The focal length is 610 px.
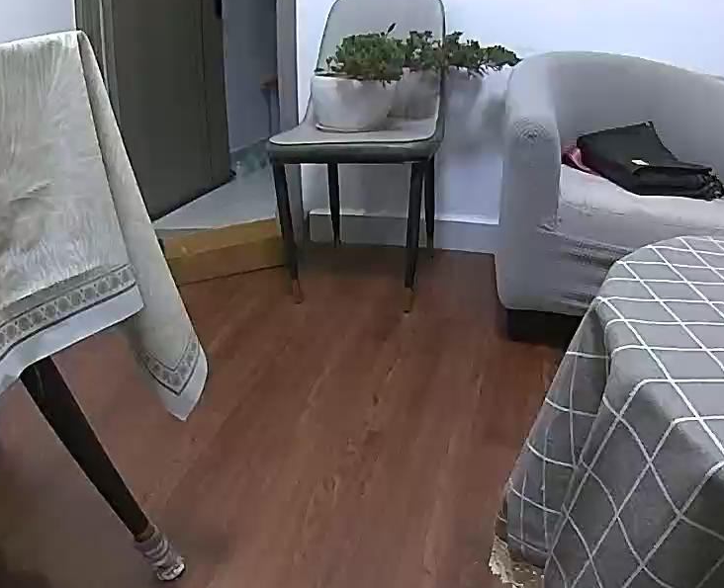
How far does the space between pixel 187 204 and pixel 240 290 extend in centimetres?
114.5

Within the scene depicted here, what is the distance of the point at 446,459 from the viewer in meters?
1.01

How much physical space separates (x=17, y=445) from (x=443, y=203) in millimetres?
1380

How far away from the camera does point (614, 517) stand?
281 mm

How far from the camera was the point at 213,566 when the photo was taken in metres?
0.81

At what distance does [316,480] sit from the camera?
3.192 feet

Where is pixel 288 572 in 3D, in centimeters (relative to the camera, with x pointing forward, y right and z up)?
(79.4, -11.2, -38.9)

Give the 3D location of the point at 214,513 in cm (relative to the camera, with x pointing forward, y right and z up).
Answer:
(91.5, -24.6, -34.2)

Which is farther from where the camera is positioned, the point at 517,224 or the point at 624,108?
the point at 624,108

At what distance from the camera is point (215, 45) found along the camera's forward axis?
2.74 meters

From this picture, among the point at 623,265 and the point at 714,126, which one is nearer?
the point at 623,265

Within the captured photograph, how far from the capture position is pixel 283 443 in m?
1.07

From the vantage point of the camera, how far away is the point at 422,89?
5.308 ft

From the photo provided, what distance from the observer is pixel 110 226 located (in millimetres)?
538

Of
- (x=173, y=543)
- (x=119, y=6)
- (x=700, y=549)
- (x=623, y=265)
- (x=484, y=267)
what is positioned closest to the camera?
(x=700, y=549)

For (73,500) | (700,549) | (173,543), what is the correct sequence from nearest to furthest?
1. (700,549)
2. (173,543)
3. (73,500)

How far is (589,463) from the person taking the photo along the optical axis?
0.30 meters

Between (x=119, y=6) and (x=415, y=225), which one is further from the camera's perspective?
(x=119, y=6)

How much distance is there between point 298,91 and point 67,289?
5.023 ft

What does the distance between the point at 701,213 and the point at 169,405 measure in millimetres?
1114

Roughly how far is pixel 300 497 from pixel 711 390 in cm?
78.2

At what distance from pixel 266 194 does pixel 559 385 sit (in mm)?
2421

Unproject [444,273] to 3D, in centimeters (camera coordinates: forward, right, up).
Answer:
(176.8, 23.8, 6.3)
